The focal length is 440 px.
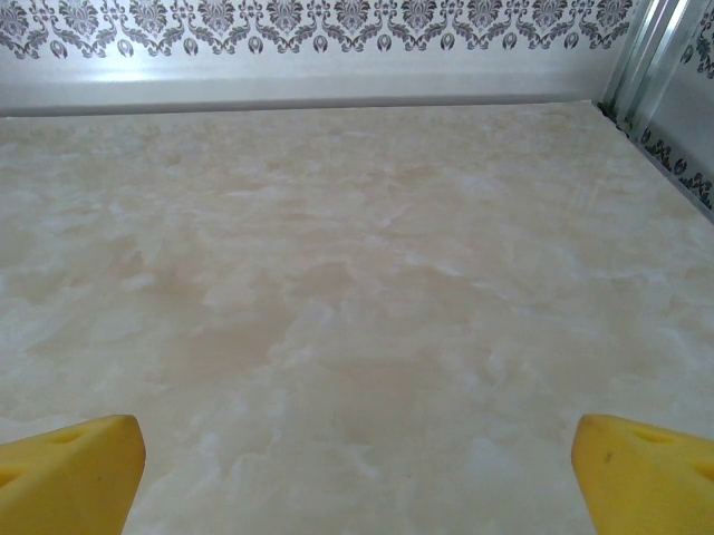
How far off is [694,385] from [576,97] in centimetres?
35.3

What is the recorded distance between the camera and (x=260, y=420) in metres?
0.188

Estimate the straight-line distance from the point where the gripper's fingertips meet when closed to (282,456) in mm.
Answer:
98

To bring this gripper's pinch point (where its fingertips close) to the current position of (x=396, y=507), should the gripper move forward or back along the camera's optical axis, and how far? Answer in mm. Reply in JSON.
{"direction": "forward", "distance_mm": 70}

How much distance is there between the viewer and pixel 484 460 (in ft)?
0.578

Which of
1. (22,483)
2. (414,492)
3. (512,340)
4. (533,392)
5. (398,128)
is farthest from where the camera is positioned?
(398,128)

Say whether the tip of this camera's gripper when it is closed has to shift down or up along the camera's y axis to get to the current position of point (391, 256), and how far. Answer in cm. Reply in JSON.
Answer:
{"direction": "up", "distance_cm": 4.4}

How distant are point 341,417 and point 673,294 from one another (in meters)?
0.197

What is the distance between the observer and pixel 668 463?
6.9 centimetres

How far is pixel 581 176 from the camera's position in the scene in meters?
0.327

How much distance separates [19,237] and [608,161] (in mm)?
423

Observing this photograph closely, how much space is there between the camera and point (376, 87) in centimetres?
43.4

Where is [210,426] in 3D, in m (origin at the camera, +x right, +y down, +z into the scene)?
(-0.062, 0.066, 0.186)

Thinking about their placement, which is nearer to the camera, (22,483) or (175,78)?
(22,483)

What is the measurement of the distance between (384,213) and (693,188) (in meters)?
0.303

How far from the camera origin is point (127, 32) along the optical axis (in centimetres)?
38.9

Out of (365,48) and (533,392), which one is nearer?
(533,392)

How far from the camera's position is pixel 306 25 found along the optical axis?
1.292ft

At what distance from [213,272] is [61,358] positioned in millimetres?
84

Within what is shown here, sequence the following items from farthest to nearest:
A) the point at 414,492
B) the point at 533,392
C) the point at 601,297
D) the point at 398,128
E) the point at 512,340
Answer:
the point at 398,128
the point at 601,297
the point at 512,340
the point at 533,392
the point at 414,492

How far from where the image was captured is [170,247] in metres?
0.266

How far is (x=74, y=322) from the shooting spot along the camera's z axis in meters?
0.225

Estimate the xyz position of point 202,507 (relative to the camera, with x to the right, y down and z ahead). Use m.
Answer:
(-0.058, 0.088, 0.163)

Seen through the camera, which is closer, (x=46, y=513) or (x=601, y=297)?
(x=46, y=513)

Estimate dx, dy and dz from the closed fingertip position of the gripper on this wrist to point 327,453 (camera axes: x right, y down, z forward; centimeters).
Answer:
(-1.3, 3.8, 8.5)

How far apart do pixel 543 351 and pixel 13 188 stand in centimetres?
36.4

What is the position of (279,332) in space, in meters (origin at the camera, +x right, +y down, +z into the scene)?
(-0.039, 0.030, 0.222)
